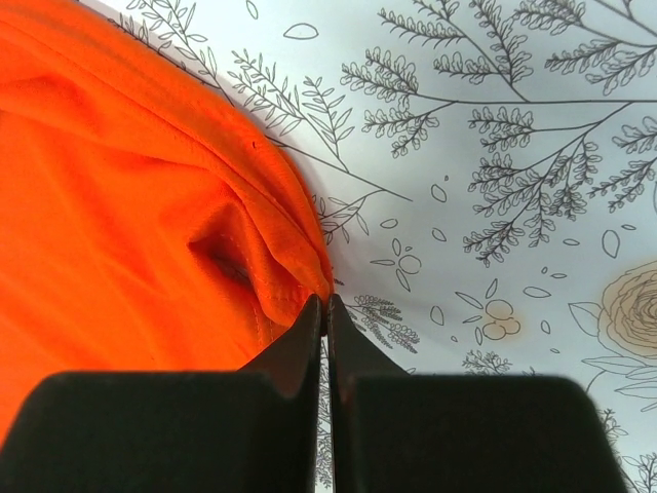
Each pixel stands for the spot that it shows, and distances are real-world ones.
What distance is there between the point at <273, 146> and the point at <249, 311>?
Around 2.8 in
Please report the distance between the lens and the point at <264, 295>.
Around 6.4 in
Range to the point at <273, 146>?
Around 5.7 in
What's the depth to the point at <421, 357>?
Around 6.6 in
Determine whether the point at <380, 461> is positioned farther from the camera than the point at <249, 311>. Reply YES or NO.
NO
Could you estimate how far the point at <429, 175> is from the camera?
Around 5.3 in
